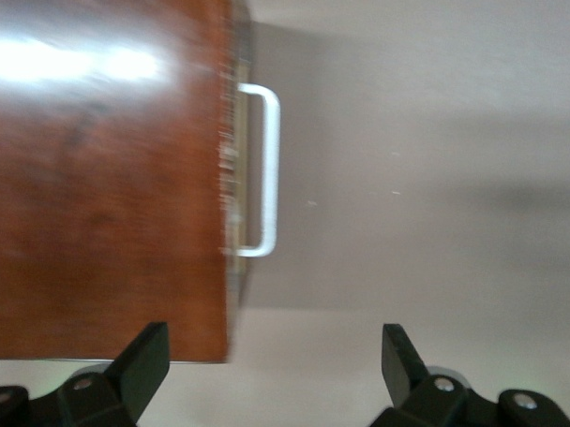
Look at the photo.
Taken left-right from the claw, the handle is located 1.5 centimetres left.
Along the gripper's pointing direction, the handle lies ahead of the fingertips by 18.6 centimetres.
In the end effector frame, the vertical misalignment between the approach axis and the handle is 10.9 centimetres up.
